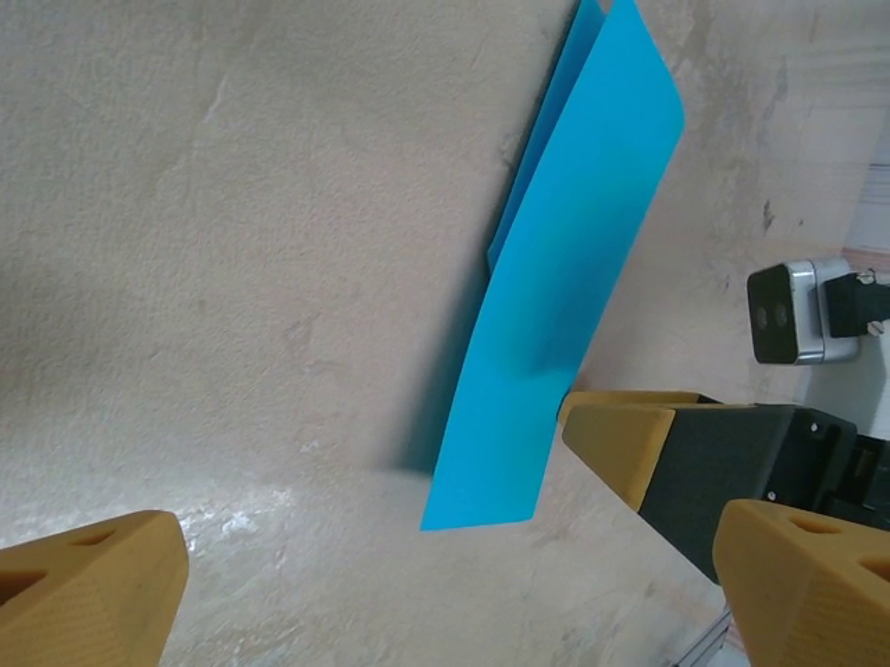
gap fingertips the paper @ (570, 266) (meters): 0.153
